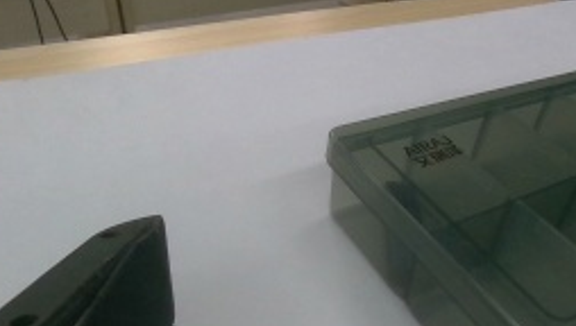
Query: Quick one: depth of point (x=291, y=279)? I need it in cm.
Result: 20.6 cm
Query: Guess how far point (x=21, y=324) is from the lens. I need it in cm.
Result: 6.3 cm
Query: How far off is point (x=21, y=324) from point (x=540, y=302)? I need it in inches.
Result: 5.5 in
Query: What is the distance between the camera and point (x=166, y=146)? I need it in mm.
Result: 282 mm
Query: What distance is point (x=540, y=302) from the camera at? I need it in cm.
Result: 14.4 cm
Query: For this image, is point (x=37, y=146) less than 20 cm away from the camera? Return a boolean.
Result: false
